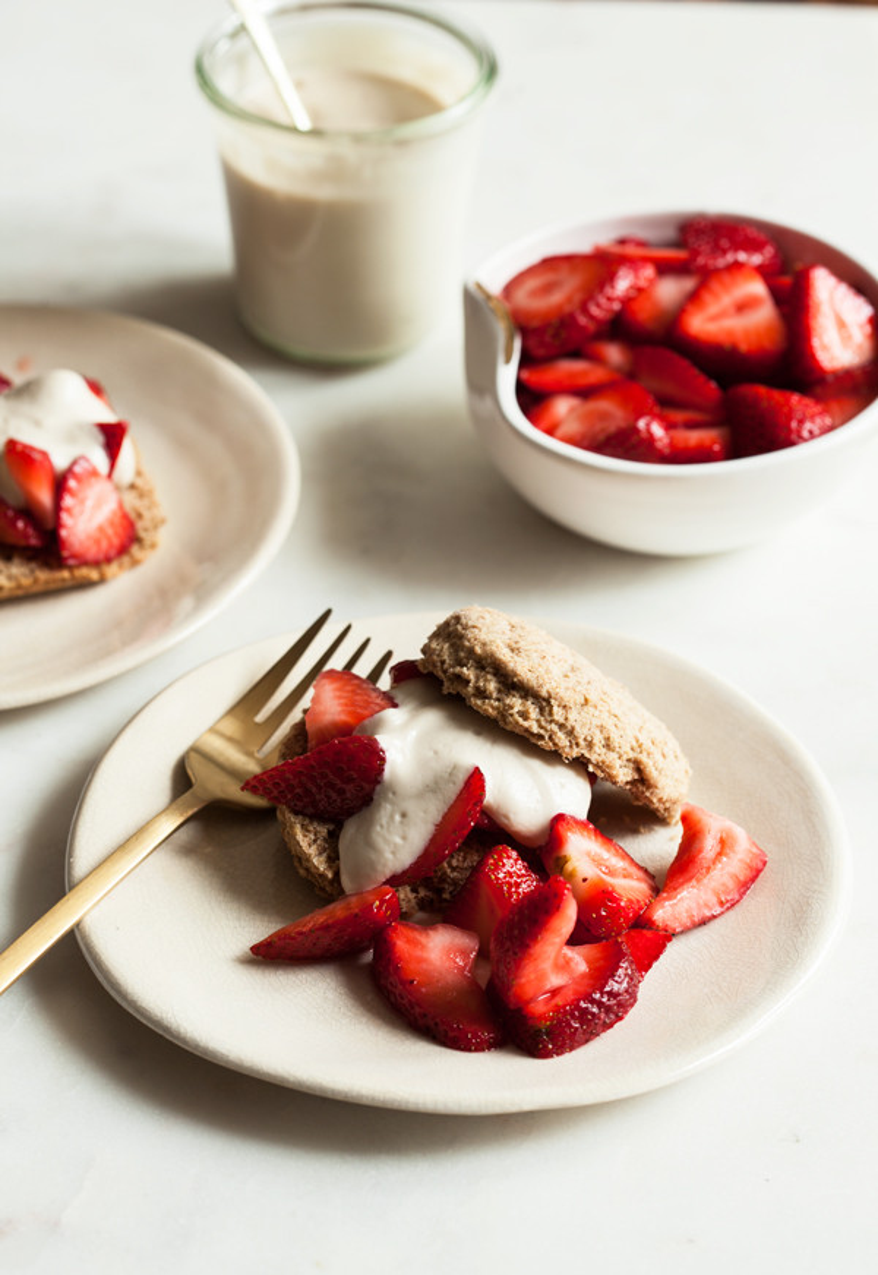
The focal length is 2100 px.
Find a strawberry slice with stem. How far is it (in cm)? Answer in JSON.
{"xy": [332, 928], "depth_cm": 51.6}
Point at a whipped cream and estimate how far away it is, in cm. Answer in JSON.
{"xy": [439, 775], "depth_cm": 53.3}
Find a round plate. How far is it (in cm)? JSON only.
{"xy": [338, 1001], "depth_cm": 51.7}
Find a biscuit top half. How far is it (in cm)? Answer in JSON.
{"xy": [556, 703], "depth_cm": 53.9}
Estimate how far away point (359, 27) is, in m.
0.78
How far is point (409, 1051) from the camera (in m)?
0.50
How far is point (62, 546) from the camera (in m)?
0.64
